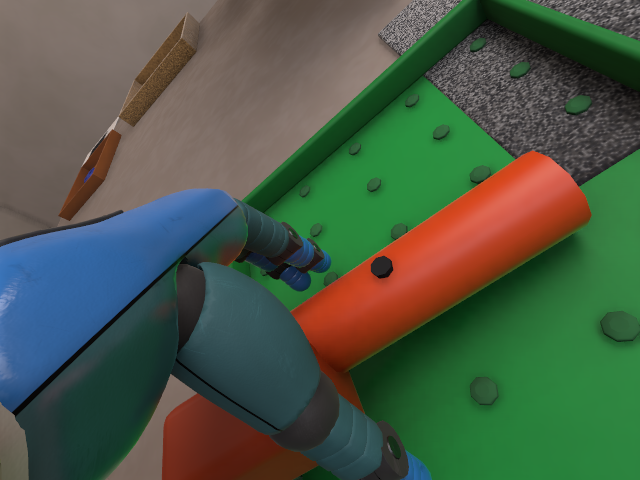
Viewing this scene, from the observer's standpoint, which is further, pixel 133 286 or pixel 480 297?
pixel 480 297

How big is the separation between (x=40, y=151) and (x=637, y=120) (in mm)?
3103

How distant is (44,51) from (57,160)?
0.73m

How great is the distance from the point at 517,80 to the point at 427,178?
0.260 ft

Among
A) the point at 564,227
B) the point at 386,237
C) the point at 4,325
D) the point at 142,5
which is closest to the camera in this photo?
the point at 4,325

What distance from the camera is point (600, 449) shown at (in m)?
0.12

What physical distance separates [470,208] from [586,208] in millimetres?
42

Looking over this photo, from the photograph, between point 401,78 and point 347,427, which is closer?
point 347,427

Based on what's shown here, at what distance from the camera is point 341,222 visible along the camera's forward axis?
0.885 feet

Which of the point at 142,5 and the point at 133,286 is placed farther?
the point at 142,5

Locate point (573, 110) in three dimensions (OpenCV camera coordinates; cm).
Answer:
(13.2, -6.7, 18.7)

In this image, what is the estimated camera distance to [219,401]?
0.283 ft

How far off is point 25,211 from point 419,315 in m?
3.43

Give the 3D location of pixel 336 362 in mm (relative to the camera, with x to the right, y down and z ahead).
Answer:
(7, 56, 163)

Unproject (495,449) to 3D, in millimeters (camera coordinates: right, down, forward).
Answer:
(70, 84, 144)

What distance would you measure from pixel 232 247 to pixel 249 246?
0.126 feet

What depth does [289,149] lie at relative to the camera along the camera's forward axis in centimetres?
38.6

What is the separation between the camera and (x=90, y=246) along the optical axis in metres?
0.07

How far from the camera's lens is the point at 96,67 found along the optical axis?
2167 mm

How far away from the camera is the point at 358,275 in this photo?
16.5 centimetres

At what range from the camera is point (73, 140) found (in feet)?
7.98

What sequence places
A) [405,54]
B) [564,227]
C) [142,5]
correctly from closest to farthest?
1. [564,227]
2. [405,54]
3. [142,5]

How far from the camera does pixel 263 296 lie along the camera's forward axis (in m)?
0.09
